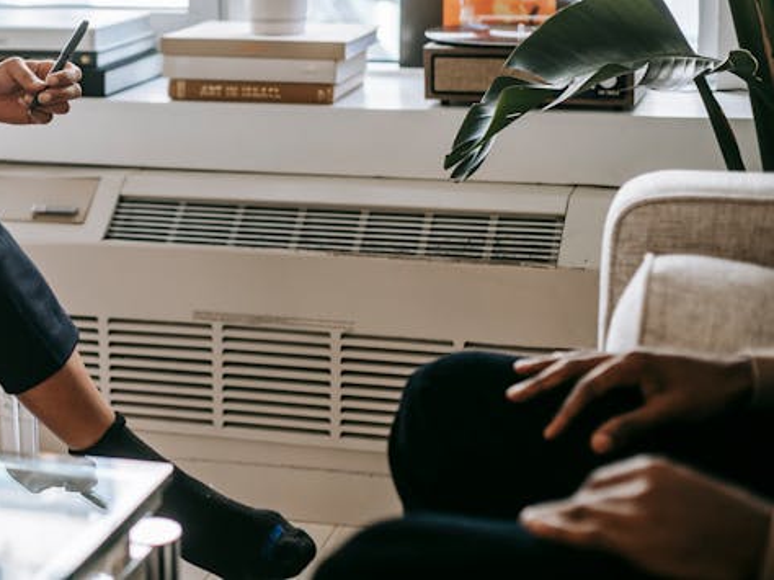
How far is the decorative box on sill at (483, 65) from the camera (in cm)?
242.6
